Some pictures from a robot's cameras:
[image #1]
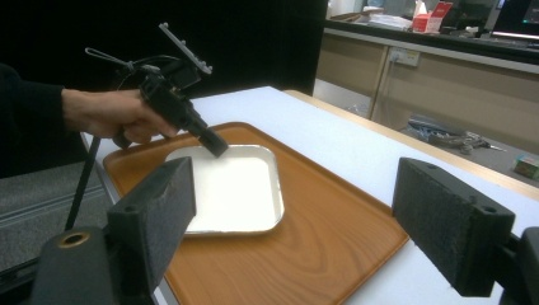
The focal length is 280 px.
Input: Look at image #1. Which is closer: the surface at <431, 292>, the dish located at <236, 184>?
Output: surface at <431, 292>
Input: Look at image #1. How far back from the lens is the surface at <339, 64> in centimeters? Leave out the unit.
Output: 133.3
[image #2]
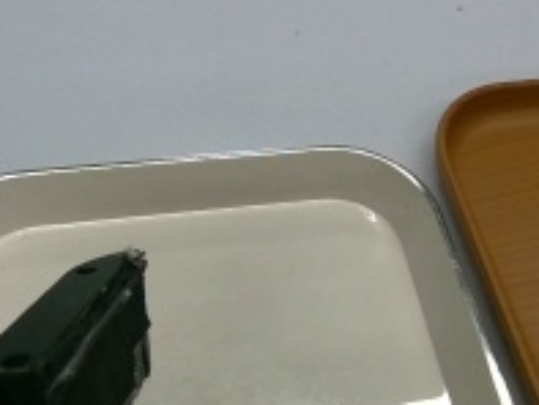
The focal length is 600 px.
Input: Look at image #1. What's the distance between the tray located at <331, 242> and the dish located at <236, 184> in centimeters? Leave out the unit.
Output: 14.8
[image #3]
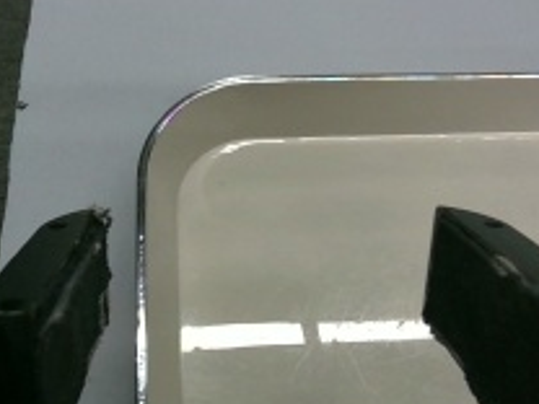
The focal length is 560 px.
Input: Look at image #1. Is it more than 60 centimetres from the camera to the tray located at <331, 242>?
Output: no
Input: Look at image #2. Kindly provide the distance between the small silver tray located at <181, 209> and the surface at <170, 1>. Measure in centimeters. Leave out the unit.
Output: 11.8
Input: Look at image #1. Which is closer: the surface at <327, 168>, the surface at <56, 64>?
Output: surface at <327, 168>
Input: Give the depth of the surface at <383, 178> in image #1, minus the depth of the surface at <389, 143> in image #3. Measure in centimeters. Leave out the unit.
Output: 26.0
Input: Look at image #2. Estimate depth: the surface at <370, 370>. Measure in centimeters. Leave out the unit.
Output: 16.9
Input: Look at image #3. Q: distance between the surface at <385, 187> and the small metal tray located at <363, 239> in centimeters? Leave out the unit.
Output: 1.9
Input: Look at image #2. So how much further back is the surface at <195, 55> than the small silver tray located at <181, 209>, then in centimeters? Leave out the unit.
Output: 4.9
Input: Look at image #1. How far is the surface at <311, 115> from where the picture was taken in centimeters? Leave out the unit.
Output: 64.5
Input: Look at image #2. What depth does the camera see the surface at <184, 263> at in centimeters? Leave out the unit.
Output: 19.2
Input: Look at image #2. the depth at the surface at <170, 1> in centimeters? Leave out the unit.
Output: 27.6
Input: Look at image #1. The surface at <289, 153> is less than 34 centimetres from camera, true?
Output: no
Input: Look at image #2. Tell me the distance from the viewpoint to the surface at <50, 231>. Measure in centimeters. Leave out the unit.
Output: 20.0
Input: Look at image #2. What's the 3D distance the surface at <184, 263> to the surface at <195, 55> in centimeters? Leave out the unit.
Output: 10.1
